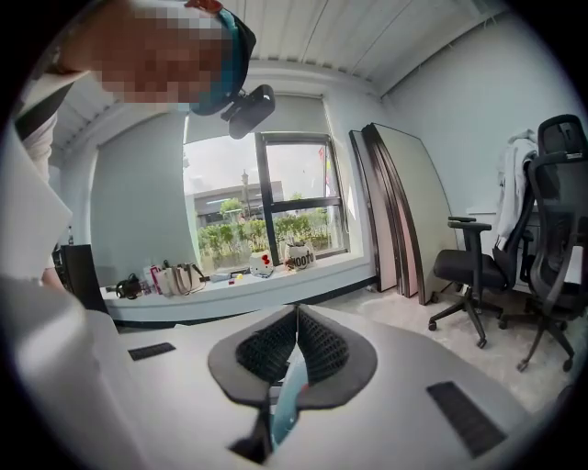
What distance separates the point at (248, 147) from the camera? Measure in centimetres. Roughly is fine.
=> 144 centimetres.
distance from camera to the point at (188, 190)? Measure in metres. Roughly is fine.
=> 1.30 metres.
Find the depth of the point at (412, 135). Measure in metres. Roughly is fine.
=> 1.31 metres.
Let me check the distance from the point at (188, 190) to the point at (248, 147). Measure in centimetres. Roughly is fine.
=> 86 centimetres.
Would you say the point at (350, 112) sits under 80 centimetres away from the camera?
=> No.
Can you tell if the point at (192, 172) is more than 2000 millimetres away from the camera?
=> No.
